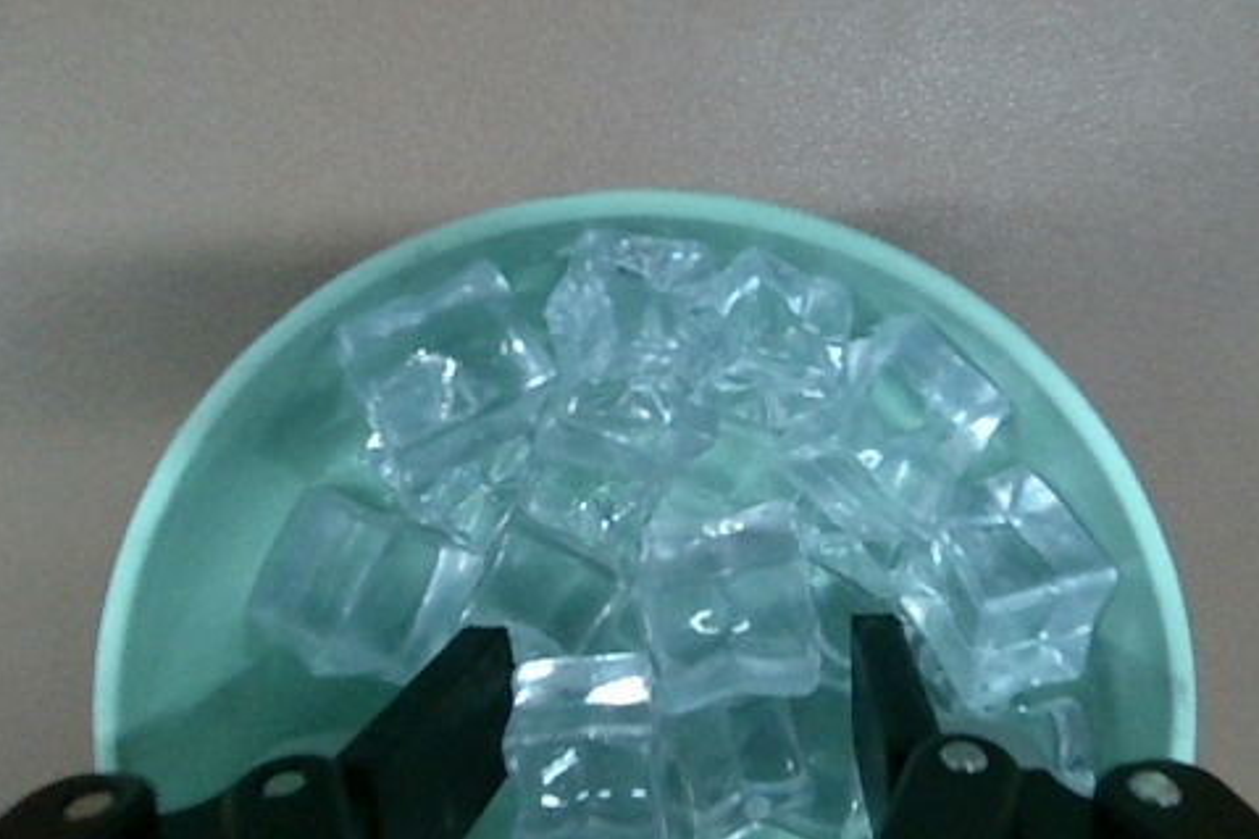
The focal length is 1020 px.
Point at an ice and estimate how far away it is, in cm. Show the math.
Pixel: (364, 593)
Edge pixels: (320, 675), (398, 520)
Apparent size = √((398 - 320)² + (675 - 520)²) = 174 px
Real size ≈ 2.5 cm
Depth = focal length × real size / apparent size = 1020 × 2.5 / 174 = 14.7 cm
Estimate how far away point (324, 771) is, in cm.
11.0
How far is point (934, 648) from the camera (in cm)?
15.5
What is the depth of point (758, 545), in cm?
16.1
